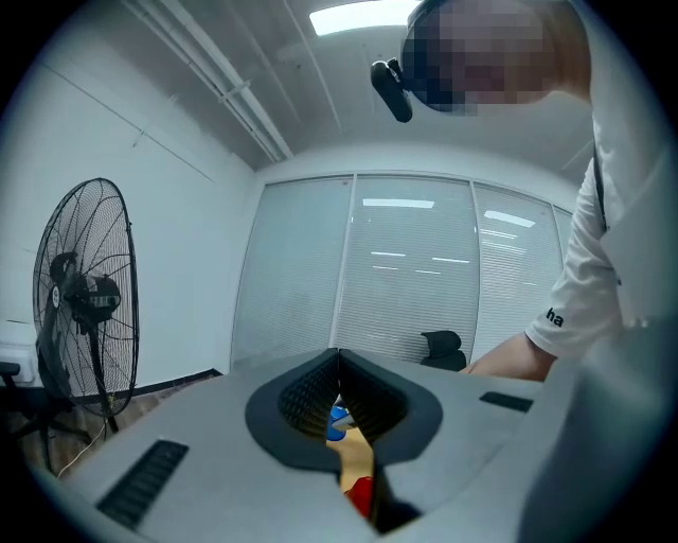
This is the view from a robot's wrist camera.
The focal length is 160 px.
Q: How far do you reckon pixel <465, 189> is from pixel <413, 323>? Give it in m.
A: 1.264m
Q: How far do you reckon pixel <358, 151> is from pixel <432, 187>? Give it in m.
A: 0.844m
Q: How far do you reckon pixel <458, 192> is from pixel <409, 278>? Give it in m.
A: 0.911m
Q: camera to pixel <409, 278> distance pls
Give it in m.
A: 1.134m
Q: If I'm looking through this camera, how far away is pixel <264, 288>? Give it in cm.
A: 144.3cm
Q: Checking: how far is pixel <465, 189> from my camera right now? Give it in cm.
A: 111.3cm
